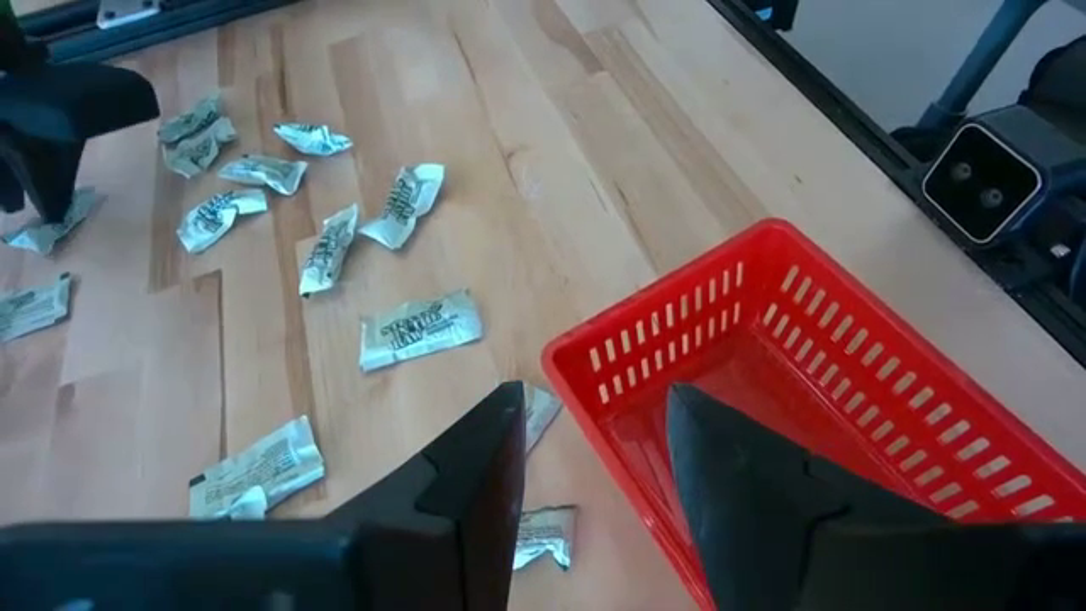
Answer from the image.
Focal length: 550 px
- the packet at (425, 328) tip-to-tip length: 58 millimetres
- the packet at (425, 328) observed depth: 271 millimetres
